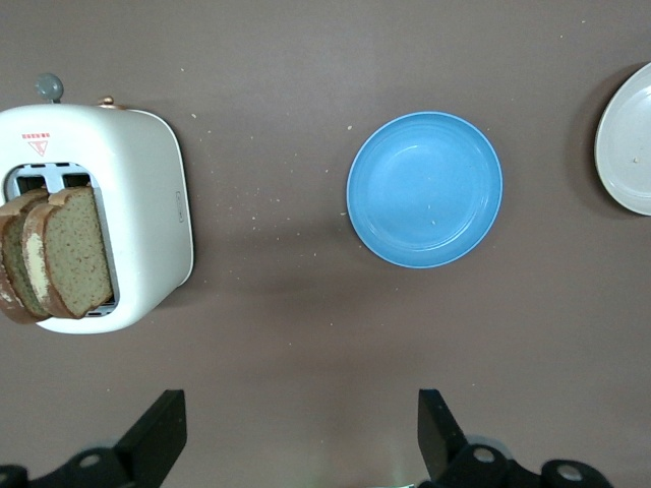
If I push the white toaster from its right side, will it move toward the centre or away from the centre of the photo? Answer: away from the centre
If the two vertical halves of the frame changed places, would the white toaster be found to the left of the centre line? Answer: no
To set a cup down right next to the blue plate near x=424, y=188, which side of the image should it go on, right or left? Answer: right
